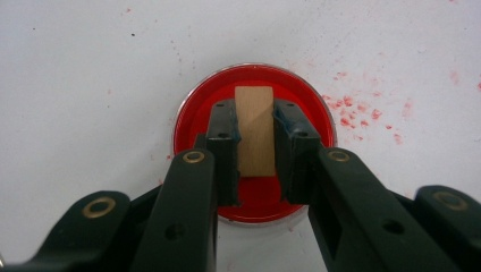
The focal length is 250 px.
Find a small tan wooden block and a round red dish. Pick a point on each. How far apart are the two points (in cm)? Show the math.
Small tan wooden block: pixel (254, 98), depth ≈ 10.4 cm
Round red dish: pixel (262, 209), depth ≈ 11.3 cm
Difference across the image ≈ 5.0 cm
Depth difference = 11.3 − 10.4 = 0.9 cm
Straight-line distance = √(difference across the image² + depth difference²) = √(5.0² + 0.9²) = 5.1 cm
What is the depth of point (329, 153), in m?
0.080
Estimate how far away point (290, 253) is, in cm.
12.2
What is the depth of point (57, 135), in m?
0.136
